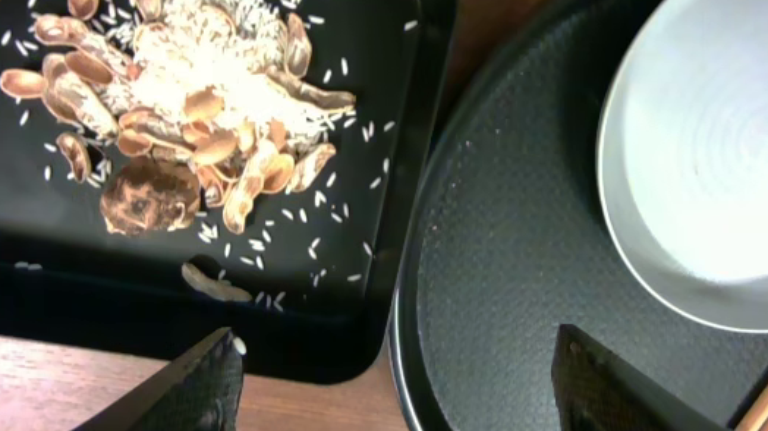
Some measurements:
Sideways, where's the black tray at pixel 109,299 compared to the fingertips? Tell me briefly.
Around 0.138 m to the left.
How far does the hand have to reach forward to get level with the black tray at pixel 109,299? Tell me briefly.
Still 0.106 m.
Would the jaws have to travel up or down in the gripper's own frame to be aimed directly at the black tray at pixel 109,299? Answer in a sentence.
It's down in the gripper's frame.
